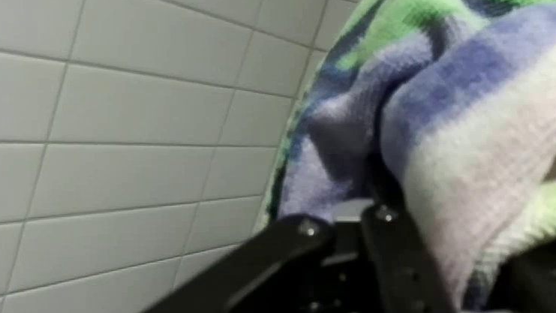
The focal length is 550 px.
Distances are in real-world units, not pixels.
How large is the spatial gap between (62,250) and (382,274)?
1.677 ft

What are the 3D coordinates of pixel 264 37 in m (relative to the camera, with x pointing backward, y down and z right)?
(-0.672, -0.146, -0.016)

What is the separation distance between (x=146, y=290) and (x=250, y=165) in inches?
7.97

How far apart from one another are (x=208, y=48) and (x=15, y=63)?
0.689 ft

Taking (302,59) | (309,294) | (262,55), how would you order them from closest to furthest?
(309,294)
(262,55)
(302,59)

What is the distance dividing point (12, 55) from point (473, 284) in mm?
426

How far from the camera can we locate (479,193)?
0.333 ft

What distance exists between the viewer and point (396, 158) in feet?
0.400

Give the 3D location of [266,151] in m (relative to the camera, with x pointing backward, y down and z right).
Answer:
(-0.766, -0.007, -0.015)

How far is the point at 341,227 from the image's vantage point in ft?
0.429

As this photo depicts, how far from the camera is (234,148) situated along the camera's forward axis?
70.6 cm

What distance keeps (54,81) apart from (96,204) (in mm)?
142

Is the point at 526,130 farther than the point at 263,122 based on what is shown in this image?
No

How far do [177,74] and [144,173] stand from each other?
11.2 cm

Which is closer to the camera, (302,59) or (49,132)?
(49,132)

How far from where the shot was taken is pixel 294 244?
0.114 meters

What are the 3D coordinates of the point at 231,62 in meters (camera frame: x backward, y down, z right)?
(-0.639, -0.109, -0.053)

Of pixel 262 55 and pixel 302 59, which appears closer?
pixel 262 55

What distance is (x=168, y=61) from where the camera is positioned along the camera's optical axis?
0.565 metres

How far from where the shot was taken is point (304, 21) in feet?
2.387

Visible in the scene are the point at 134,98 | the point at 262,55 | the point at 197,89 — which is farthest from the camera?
the point at 262,55

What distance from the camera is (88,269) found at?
586 mm

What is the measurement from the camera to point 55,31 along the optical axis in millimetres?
457
